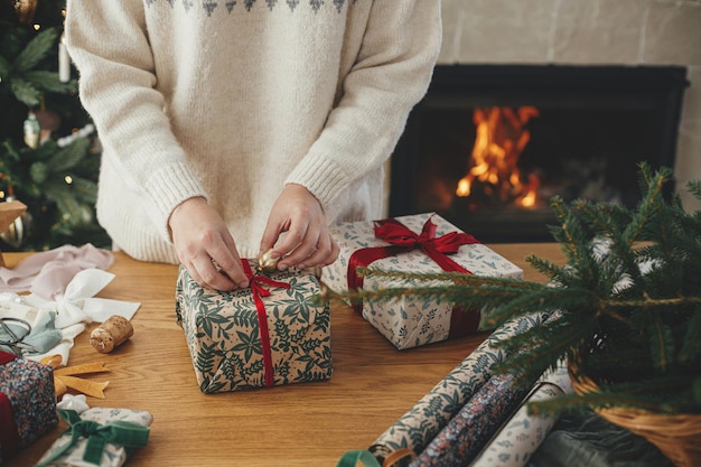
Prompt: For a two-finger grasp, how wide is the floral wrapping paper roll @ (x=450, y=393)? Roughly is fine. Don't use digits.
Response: Four centimetres

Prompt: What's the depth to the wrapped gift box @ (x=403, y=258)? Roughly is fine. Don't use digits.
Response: One hundred fifty-two centimetres

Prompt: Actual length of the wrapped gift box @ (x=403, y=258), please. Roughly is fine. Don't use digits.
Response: Twenty-six centimetres

